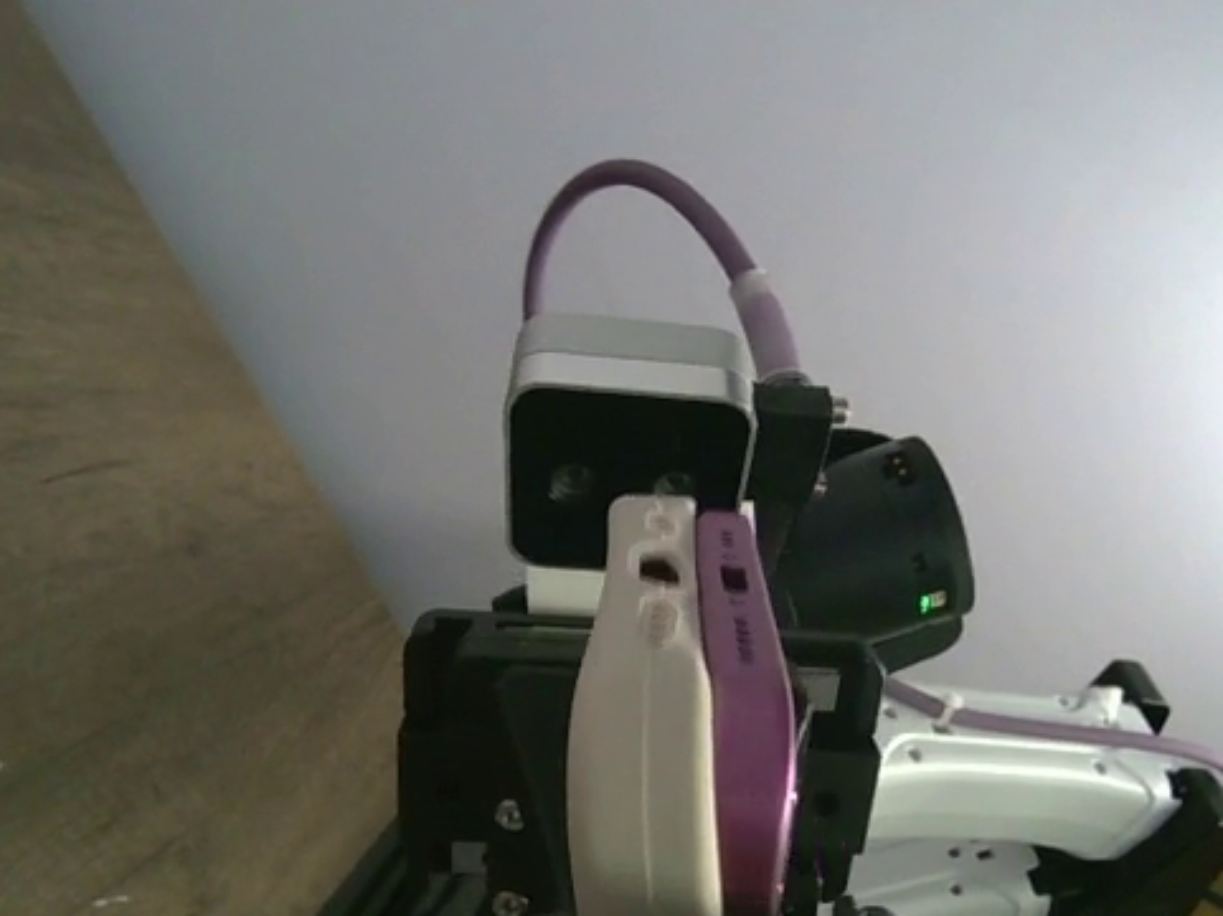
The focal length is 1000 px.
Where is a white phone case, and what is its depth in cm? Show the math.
Pixel: (640, 810)
Edge pixels: (572, 857), (717, 848)
Span in the image = √((717 − 572)² + (857 − 848)²) = 145 px
Actual span ≈ 1.3 cm
Distance = focal length × actual span ÷ span in the image = 1000 × 1.3 ÷ 145 = 9.0 cm
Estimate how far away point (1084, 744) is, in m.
0.411
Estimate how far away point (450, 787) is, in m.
0.210
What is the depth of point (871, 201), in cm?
67.7
